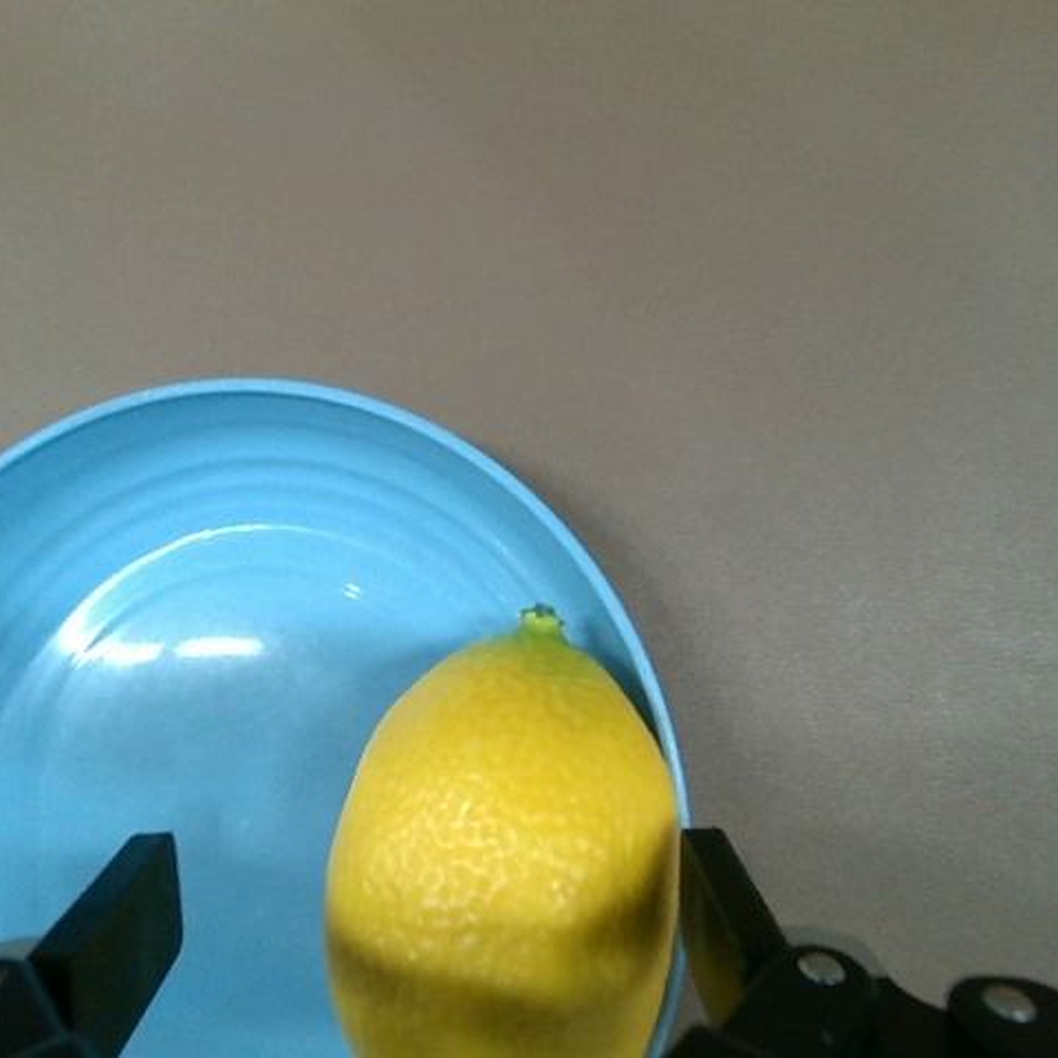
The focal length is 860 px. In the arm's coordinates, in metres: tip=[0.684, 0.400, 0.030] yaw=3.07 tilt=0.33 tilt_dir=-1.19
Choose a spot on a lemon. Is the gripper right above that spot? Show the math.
Lemon: pixel (505, 869)
Going straight down, the gripper lands at: (432, 842)
Error right in the image ≈ 0.018 m
Error up in the image ≈ 0.001 m
Image right, in the arm's axes = (cos(yaw), sin(yaw)) = (cos(3.07), sin(3.07)) = (-0.997, 0.072)
Image up, in the arm's axes = (-sin(yaw), cos(yaw)) = (-0.072, -0.997)
Move = error right × image right + error up × image up = 0.018 × (-0.997, 0.072) + 0.001 × (-0.072, -0.997) = (-0.018, 0.000) m
Goal = tip + move = (0.684, 0.400) + (-0.018, 0.000) = (0.666, 0.400) m
Distance to move = √((-0.018)² + 0.000²) = 0.018 m
Lined up (within 0.02 m)? 0.018 < 0.02, so yes
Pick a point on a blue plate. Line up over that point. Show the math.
Blue plate: pixel (157, 627)
Going straight down, the gripper lands at: (432, 842)
Error right in the image ≈ -0.068 m
Error up in the image ≈ 0.044 m
Image right, in the arm's axes = (cos(yaw), sin(yaw)) = (cos(3.07), sin(3.07)) = (-0.997, 0.072)
Image up, in the arm's axes = (-sin(yaw), cos(yaw)) = (-0.072, -0.997)
Move = error right × image right + error up × image up = -0.068 × (-0.997, 0.072) + 0.044 × (-0.072, -0.997) = (0.065, -0.049) m
Goal = tip + move = (0.684, 0.400) + (0.065, -0.049) = (0.749, 0.351) m
Distance to move = √(0.065² + (-0.049)²) = 0.081 m
Lined up already (within 0.02 m)? 0.081 ≥ 0.02, so no
